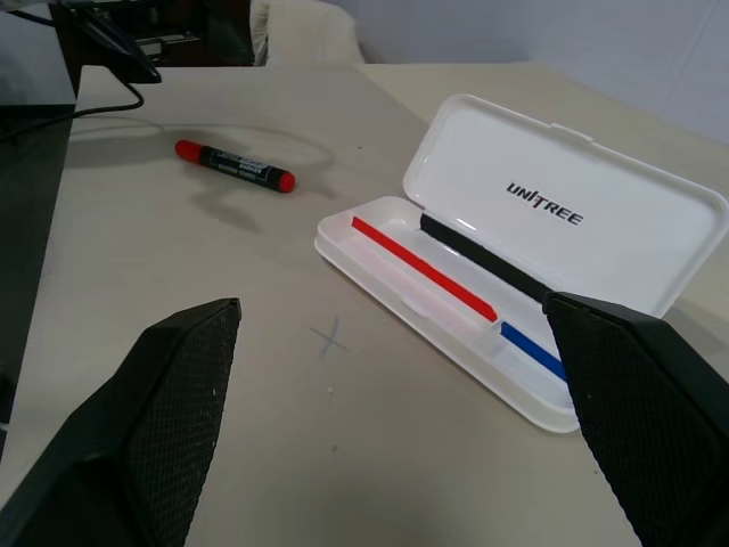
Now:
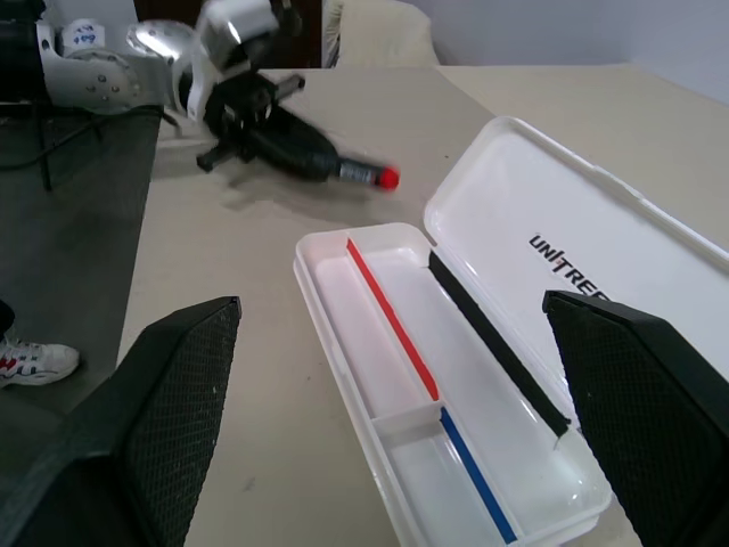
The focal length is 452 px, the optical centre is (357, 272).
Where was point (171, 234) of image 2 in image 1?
[91, 224]
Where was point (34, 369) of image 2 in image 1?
out of view
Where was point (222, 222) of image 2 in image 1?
[145, 212]
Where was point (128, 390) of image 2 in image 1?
on the gripper
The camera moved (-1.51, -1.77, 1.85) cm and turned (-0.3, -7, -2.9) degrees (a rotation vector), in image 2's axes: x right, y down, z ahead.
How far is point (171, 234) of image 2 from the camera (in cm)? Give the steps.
Same point in image 1: (91, 224)
Lens distortion: small
With the camera's turn undone = (91, 224) rotated by (0.3, 7, 2.9) degrees = (163, 213)
Parallax in y = 213 - 234 = -21 px
Pixels from centre = 213 - 272 = -59 px
Depth = (focal length · move down - pixels from centre · move ahead) / parallax = (452 · (-1.77) - (-59) · 1.85) / (-21) = (-800.04 - (-109.15)) / (-21) = -690.89 / (-21) = 32.9 cm
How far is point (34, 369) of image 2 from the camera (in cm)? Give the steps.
Same point in image 1: out of view, so can't triangulate
Estimated depth ≈ 96.1 cm
